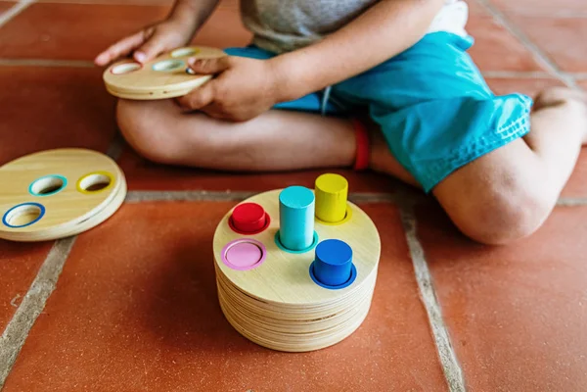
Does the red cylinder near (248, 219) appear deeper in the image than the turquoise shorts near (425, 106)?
No.
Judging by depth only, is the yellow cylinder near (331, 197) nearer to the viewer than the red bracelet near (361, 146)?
Yes.
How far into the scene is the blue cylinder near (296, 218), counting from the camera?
The depth is 58.8 cm.
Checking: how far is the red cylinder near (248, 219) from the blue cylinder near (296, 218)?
Roughly 5.3 cm in a straight line.
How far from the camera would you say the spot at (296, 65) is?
Depth: 72.2 cm.
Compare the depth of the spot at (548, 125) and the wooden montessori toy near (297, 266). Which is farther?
The spot at (548, 125).
